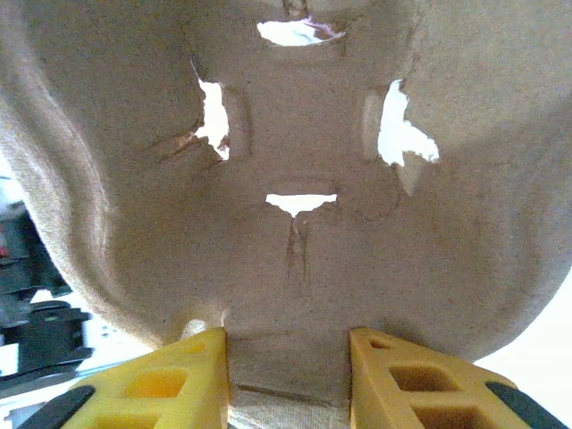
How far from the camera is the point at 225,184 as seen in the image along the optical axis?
3.98 inches

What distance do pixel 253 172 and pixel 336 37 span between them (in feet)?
0.133

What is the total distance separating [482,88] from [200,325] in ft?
0.272

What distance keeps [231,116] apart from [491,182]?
6.3 centimetres

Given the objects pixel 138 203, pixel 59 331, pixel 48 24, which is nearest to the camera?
pixel 48 24

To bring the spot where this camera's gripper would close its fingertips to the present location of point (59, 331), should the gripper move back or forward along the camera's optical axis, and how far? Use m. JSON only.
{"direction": "forward", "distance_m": 0.328}

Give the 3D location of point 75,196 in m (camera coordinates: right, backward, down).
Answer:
(-0.043, -0.072, -0.004)

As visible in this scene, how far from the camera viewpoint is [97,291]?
0.264 feet

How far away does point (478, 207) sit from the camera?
2.91 inches

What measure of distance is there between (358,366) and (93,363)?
1.522 ft

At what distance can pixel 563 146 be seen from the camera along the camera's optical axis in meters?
0.062

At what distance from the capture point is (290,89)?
8.9cm

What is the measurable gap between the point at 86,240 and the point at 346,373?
66mm

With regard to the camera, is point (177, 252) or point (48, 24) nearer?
point (48, 24)

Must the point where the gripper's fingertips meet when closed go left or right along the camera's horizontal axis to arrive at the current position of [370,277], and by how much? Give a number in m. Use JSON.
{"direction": "right", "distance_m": 0.021}

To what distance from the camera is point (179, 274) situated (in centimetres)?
9.1

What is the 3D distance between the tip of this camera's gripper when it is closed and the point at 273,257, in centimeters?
2.4

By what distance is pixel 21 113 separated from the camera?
6.3cm

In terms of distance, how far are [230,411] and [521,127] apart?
86 millimetres

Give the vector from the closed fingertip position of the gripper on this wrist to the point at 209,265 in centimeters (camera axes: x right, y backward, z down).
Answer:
(-2.1, -0.2, -2.2)

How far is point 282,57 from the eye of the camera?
0.085 meters

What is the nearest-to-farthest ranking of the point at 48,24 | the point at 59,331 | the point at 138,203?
the point at 48,24, the point at 138,203, the point at 59,331

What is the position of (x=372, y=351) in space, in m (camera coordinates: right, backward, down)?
(0.019, -0.075, 0.029)

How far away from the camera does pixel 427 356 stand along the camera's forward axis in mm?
72

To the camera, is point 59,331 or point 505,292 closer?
point 505,292

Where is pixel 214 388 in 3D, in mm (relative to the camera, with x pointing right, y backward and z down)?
(-14, -70, 34)
